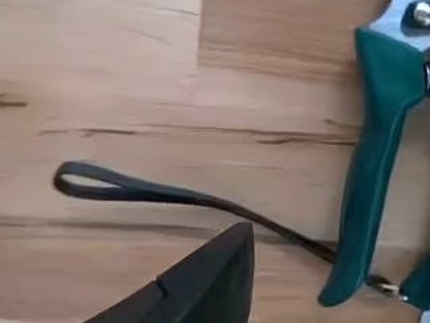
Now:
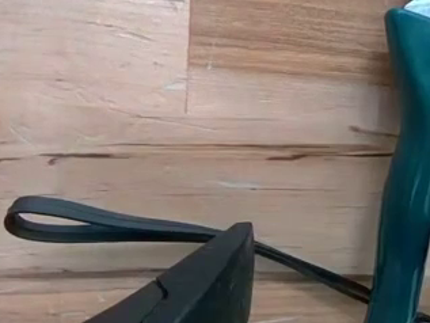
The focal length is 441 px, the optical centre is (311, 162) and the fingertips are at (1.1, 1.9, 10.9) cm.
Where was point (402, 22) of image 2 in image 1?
[364, 38]
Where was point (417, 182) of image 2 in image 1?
[370, 168]
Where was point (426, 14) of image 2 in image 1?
[385, 32]
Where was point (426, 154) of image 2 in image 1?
[380, 145]
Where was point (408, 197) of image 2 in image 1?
[365, 180]
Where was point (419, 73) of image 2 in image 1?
[377, 80]
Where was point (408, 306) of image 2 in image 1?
[361, 266]
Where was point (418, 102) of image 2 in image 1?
[375, 103]
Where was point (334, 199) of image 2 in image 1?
[309, 177]
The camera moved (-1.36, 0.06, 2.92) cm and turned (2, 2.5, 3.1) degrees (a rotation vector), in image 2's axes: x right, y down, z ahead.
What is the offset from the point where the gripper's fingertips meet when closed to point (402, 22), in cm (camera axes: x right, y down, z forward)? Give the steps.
In image 1: (364, 38)
Lens distortion: small
With the camera's turn undone = (364, 38) rotated by (-2, -2.5, -3.1) degrees = (338, 53)
Disparity in x = 338 - 402 = -64 px
Pixels from centre = 338 - 311 = 27 px
Depth = (focal length * move right - pixels from centre * move ahead) / disparity = (441 * (-1.36) - 27 * 2.92) / (-64) = (-599.76 - 78.84) / (-64) = -678.6 / (-64) = 10.6 cm
Right of the camera = (x - centre x) * depth / focal length = (402 - 311) * 10.6 / 441 = 2.2 cm
Down from the camera = (y - centre y) * depth / focal length = (22 - 162) * 10.6 / 441 = -3.4 cm
Offset = (right, down, depth) - fingertips = (2.2, -3.4, 10.6) - (1.1, 1.9, 10.9) = (1.1, -5.3, -0.3) cm
If I closed now, would that point be between the fingertips? no
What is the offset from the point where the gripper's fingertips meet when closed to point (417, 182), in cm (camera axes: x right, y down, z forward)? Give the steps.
In image 1: (370, 168)
Lens distortion: small
With the camera's turn undone = (370, 168) rotated by (-2, -2.5, -3.1) degrees = (351, 181)
Disparity in x = 351 - 417 = -66 px
Pixels from centre = 351 - 311 = 40 px
Depth = (focal length * move right - pixels from centre * move ahead) / disparity = (441 * (-1.36) - 40 * 2.92) / (-66) = (-599.76 - 116.8) / (-66) = -716.56 / (-66) = 10.9 cm
Right of the camera = (x - centre x) * depth / focal length = (417 - 311) * 10.9 / 441 = 2.6 cm
Down from the camera = (y - centre y) * depth / focal length = (182 - 162) * 10.9 / 441 = 0.5 cm
Offset = (right, down, depth) - fingertips = (2.6, 0.5, 10.9) - (1.1, 1.9, 10.9) = (1.5, -1.4, 0.0) cm
If I closed now, would that point be between the fingertips? maybe
